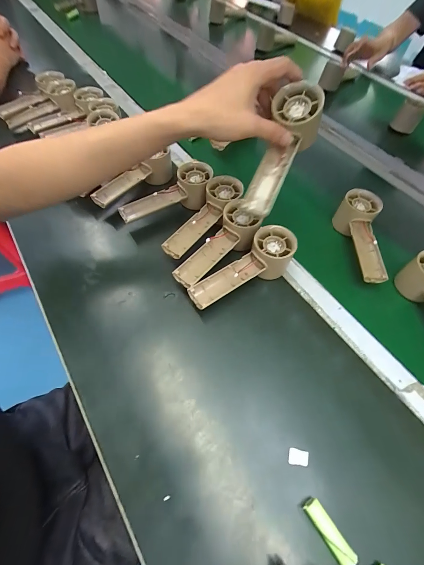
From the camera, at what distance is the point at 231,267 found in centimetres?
36.2

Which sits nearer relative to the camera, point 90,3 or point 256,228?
point 256,228

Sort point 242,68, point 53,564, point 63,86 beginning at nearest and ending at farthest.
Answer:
point 242,68, point 53,564, point 63,86

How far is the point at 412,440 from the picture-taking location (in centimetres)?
28.8

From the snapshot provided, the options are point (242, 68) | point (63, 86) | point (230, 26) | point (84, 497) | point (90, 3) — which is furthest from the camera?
point (230, 26)

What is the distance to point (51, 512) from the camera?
0.337 meters

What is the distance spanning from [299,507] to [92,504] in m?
0.276

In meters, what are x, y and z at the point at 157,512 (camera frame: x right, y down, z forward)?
(-0.051, 0.213, 0.246)

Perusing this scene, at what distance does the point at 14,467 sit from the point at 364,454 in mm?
399

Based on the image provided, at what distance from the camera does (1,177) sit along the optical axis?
367 millimetres

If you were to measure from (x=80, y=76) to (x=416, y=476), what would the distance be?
1.112 metres

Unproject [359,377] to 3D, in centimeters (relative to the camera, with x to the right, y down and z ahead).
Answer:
(17.6, 11.3, 31.7)

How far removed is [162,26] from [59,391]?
47.20 inches

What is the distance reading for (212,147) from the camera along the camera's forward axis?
0.531 metres

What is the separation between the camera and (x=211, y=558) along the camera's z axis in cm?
23.0

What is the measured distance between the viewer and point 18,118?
0.541 m

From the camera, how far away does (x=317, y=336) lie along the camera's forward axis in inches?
13.37

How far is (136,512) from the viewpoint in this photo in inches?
9.67

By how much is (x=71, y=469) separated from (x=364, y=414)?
1.289 ft

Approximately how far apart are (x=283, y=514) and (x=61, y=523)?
0.947 ft

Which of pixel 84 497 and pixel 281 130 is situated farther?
pixel 84 497

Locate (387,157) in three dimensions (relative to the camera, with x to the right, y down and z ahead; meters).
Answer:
(0.386, -0.276, 0.584)

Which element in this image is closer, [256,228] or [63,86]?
[256,228]
